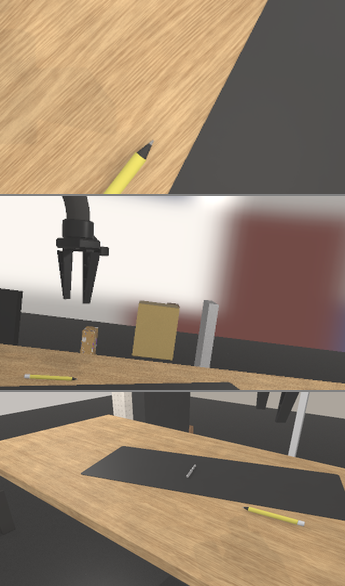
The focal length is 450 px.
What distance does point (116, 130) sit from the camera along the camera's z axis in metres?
0.328

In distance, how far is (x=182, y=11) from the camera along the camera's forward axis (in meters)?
0.333

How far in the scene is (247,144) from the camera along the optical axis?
0.333 meters

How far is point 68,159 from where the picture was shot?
32.4 centimetres

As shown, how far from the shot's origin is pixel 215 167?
33.1cm
